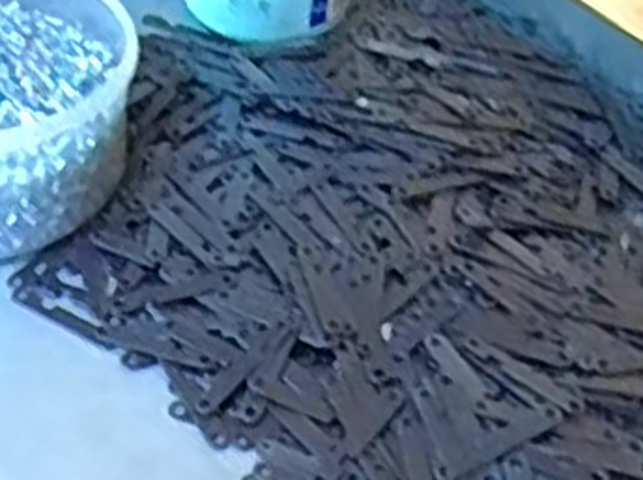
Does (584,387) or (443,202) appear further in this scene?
(443,202)

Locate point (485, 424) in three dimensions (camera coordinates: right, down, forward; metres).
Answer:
(0.058, 0.066, 0.429)

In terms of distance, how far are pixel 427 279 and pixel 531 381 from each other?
0.215 feet

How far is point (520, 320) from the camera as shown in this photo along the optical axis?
46.9 cm

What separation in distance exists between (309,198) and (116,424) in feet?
0.473

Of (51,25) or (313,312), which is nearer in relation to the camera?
(313,312)

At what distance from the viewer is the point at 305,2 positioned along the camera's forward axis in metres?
0.623

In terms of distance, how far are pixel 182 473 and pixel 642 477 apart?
0.160 m

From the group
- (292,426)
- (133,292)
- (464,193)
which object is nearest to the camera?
(292,426)

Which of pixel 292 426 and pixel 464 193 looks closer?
pixel 292 426

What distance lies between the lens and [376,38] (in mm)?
622

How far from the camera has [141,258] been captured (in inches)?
19.41

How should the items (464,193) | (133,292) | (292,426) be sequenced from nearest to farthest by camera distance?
(292,426)
(133,292)
(464,193)

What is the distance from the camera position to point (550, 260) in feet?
1.651

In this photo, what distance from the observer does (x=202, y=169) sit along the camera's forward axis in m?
0.536

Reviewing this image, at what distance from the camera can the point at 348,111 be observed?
0.568 meters

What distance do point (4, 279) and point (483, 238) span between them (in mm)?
202

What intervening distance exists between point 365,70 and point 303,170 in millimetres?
85

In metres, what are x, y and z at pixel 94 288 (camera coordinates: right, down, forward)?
(-0.093, 0.020, 0.483)

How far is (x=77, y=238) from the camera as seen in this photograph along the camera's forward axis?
50.5 centimetres

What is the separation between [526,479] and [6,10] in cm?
32.2

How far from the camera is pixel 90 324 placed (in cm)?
47.0

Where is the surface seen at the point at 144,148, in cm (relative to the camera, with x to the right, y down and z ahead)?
(-8.2, -4.3, 55.1)
